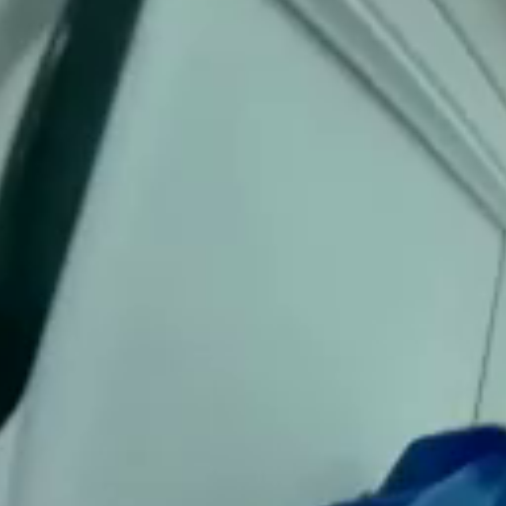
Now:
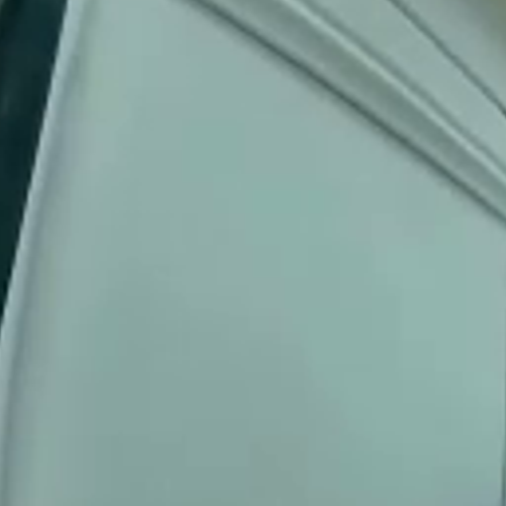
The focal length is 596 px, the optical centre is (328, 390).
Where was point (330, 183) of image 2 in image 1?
[351, 174]
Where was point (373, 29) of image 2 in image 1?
[412, 25]
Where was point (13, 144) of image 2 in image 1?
[88, 114]
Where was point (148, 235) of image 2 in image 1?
[181, 208]
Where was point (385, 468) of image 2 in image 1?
[364, 454]
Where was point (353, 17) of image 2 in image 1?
[396, 11]
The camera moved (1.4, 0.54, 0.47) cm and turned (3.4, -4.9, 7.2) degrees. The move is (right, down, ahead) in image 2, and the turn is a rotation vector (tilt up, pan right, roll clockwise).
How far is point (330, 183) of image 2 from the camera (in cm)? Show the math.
Match in image 1: (351, 174)
Lens distortion: too large to triangulate
Estimated depth ≈ 17.3 cm
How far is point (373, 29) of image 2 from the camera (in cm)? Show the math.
Match in image 1: (412, 25)
Lens distortion: too large to triangulate
Estimated depth ≈ 18.3 cm
